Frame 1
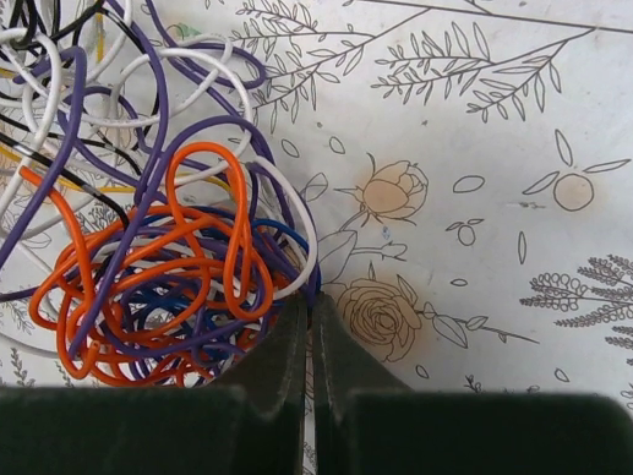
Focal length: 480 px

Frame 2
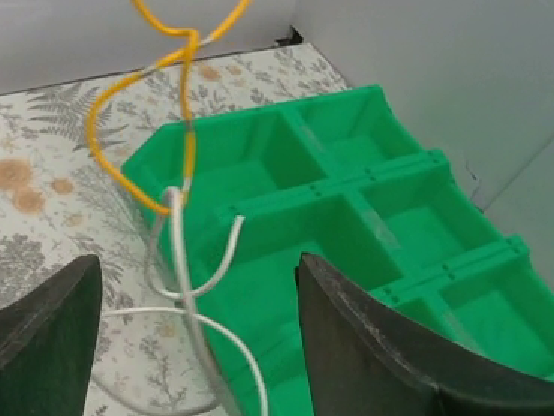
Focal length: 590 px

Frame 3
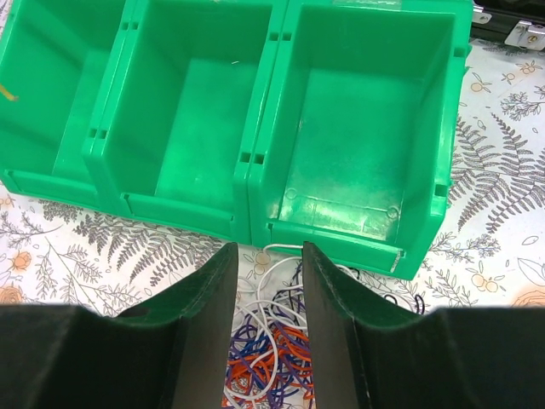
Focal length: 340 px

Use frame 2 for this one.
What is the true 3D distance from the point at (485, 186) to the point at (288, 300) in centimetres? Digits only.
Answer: 30.2
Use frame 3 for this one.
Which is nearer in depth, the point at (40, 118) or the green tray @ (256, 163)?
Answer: green tray @ (256, 163)
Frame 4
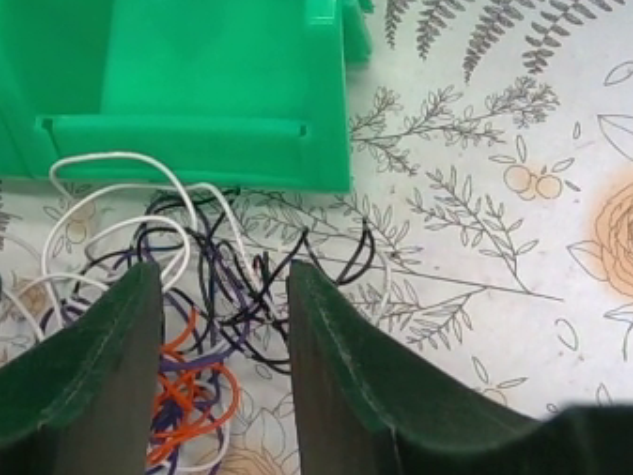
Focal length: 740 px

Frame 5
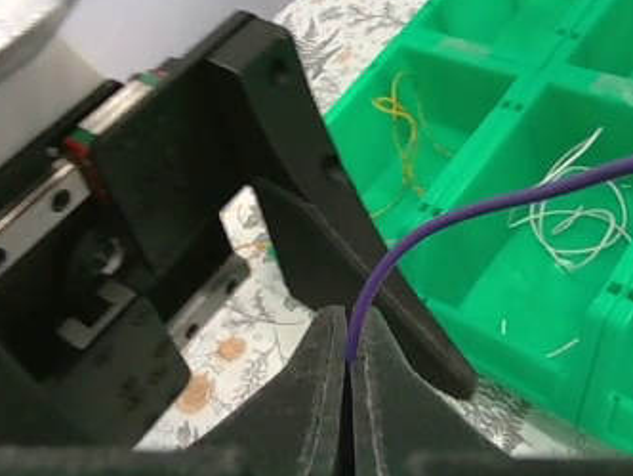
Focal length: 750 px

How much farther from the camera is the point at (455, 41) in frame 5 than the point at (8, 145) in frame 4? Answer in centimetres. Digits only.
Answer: 25.6
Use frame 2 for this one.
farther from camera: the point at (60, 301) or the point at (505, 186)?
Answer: point at (505, 186)
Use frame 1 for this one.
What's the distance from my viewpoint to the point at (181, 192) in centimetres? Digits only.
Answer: 16.6
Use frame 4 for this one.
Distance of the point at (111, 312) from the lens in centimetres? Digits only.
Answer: 11.2
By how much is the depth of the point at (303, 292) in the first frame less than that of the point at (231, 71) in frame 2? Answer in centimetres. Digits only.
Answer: 64.1
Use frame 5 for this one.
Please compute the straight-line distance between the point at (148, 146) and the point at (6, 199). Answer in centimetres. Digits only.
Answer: 3.4
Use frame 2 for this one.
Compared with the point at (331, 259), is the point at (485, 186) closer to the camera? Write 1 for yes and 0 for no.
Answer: 0
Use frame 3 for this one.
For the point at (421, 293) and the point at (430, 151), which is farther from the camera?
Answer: point at (421, 293)
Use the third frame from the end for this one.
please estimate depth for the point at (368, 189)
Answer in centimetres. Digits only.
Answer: 27.9
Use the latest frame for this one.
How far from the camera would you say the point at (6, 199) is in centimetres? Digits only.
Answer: 17.4
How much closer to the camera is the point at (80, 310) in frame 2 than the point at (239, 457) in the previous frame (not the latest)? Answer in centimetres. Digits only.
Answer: 15.5
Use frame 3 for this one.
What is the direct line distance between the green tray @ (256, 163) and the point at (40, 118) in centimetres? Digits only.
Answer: 24.0
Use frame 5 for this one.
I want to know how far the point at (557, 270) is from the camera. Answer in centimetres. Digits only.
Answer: 46.3
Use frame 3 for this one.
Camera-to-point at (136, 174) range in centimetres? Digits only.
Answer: 28.2
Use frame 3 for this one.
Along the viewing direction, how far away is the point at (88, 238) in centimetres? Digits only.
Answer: 32.2
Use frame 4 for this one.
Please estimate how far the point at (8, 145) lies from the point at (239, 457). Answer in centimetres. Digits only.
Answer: 14.2
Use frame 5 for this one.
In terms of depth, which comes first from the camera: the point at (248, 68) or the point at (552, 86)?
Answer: point at (248, 68)
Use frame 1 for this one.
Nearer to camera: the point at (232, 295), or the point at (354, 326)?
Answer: point at (232, 295)
